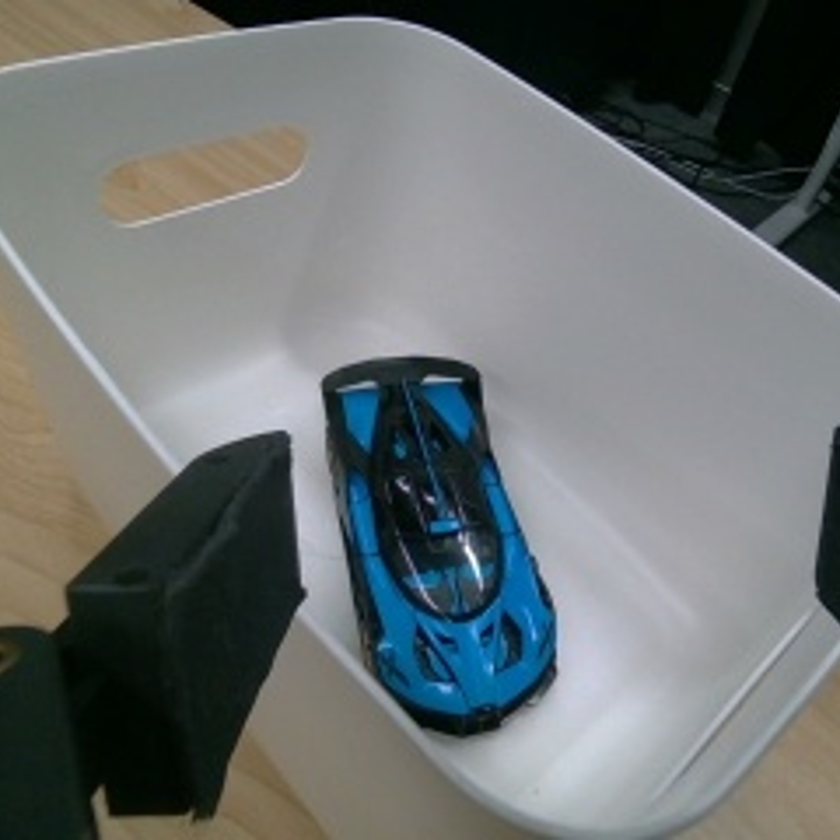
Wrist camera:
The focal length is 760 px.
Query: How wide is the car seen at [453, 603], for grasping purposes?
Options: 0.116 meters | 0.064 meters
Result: 0.064 meters
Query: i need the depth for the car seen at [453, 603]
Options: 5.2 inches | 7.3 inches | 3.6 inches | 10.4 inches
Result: 10.4 inches
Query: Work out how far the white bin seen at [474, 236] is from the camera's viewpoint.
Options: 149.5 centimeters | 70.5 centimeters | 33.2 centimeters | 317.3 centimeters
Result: 33.2 centimeters
